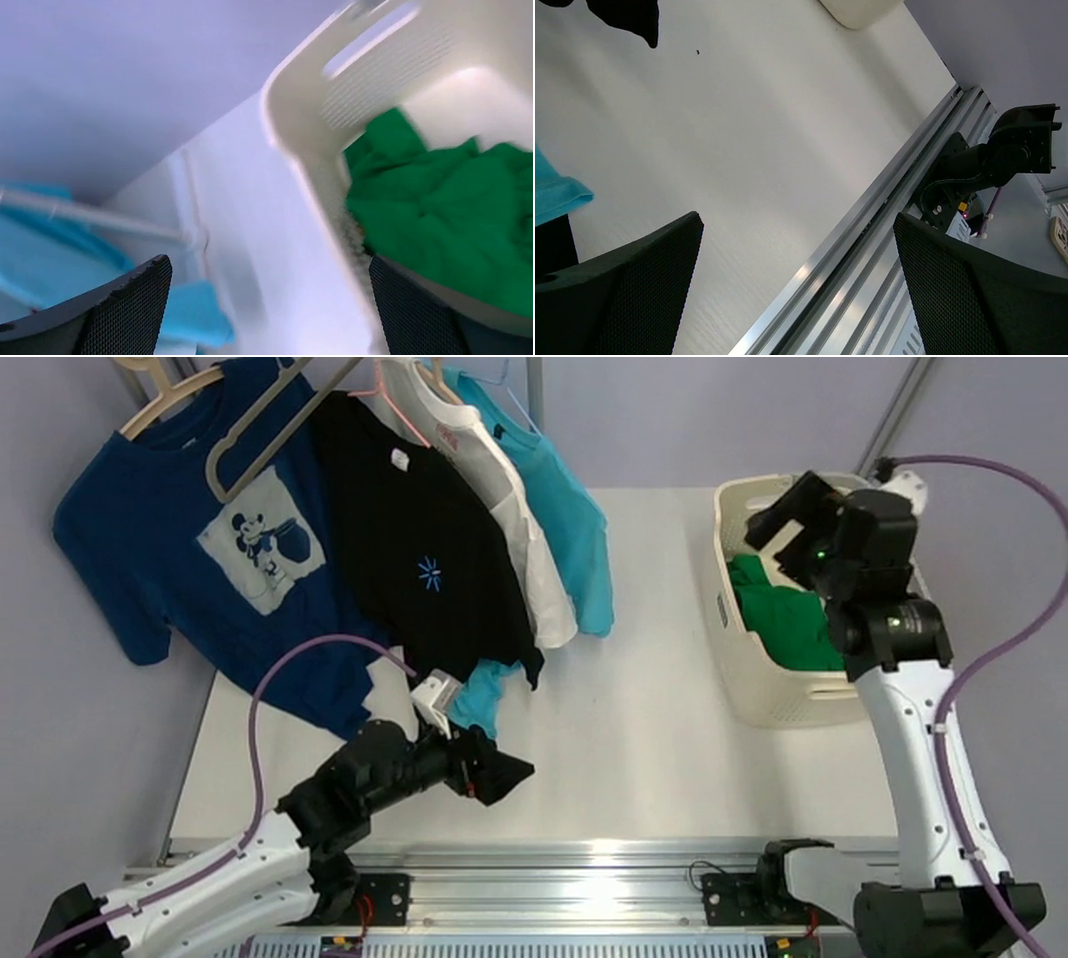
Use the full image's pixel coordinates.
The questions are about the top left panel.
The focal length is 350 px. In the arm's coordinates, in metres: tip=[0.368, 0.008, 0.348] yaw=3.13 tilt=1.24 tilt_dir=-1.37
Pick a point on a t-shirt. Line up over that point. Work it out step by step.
T-shirt: at (456, 222)
Going straight down, the gripper lands at: (413, 302)
Offset right in the image ≈ 0.065 m
Offset up in the image ≈ 0.060 m
Image right, in the arm's axes = (cos(yaw), sin(yaw)) = (cos(3.13), sin(3.13)) = (-1.000, 0.012)
Image up, in the arm's axes = (-sin(yaw), cos(yaw)) = (-0.012, -1.000)
Move = offset right × image right + offset up × image up = 0.065 × (-1.000, 0.012) + 0.060 × (-0.012, -1.000) = (-0.066, -0.059) m
Target = tip + move = (0.368, 0.008) + (-0.066, -0.059) = (0.302, -0.051) m
Length of the move = √((-0.066)² + (-0.059)²) = 0.089 m
Lined up to begin with (within 0.02 m)? 0.089 ≥ 0.02, so no
